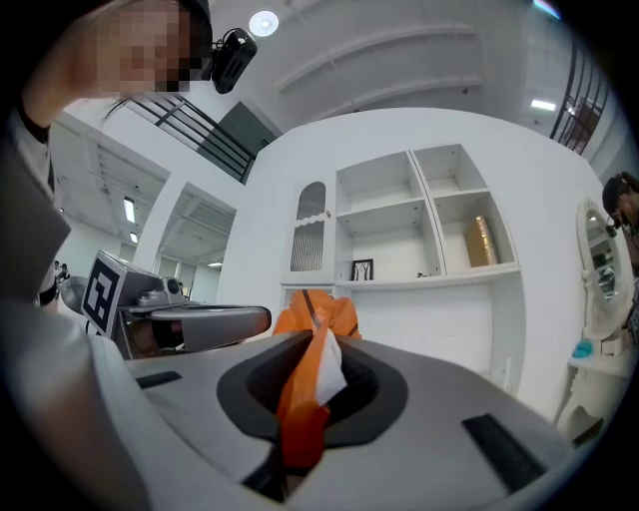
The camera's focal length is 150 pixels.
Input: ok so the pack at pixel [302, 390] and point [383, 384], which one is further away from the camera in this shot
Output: the pack at pixel [302, 390]
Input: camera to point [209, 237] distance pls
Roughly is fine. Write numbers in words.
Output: nine feet
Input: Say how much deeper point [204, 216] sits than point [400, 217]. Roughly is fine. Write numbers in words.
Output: five feet
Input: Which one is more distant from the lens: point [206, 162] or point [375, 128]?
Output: point [206, 162]
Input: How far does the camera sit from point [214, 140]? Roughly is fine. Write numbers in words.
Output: six feet
